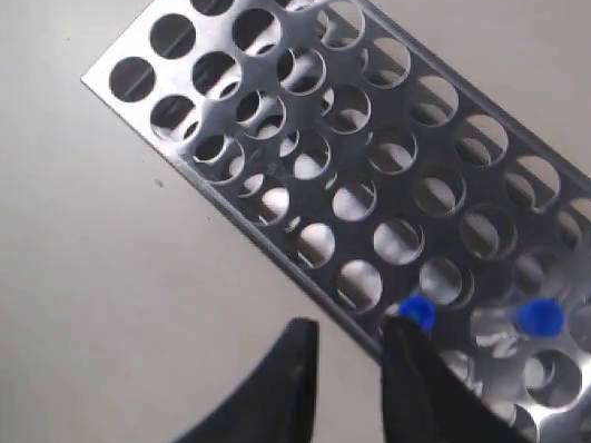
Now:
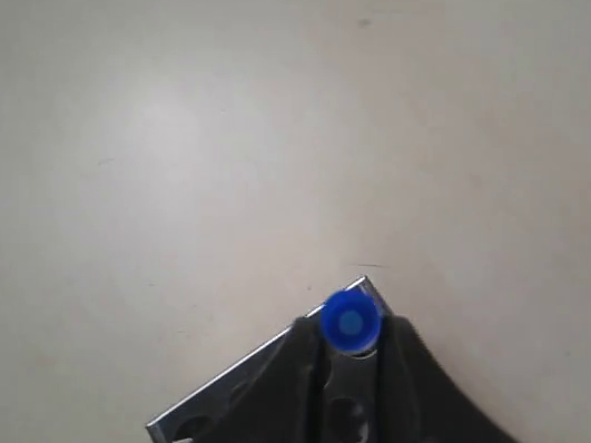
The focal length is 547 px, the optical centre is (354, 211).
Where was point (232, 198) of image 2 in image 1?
out of view
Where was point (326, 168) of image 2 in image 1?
out of view
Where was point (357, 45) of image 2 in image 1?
out of view
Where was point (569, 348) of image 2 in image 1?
out of view
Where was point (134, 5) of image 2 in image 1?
out of view
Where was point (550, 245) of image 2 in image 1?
out of view
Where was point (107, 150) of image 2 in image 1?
out of view
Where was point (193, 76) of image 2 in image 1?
out of view
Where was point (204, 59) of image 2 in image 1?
out of view
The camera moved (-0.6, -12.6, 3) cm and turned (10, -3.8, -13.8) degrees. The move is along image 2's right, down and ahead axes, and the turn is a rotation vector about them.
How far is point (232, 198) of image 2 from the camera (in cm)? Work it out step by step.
Match in image 1: out of view, so can't triangulate
Depth by eye ~ 35.2 cm
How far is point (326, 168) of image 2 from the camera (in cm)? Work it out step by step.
Match in image 1: out of view, so can't triangulate
Depth by eye ~ 35.4 cm
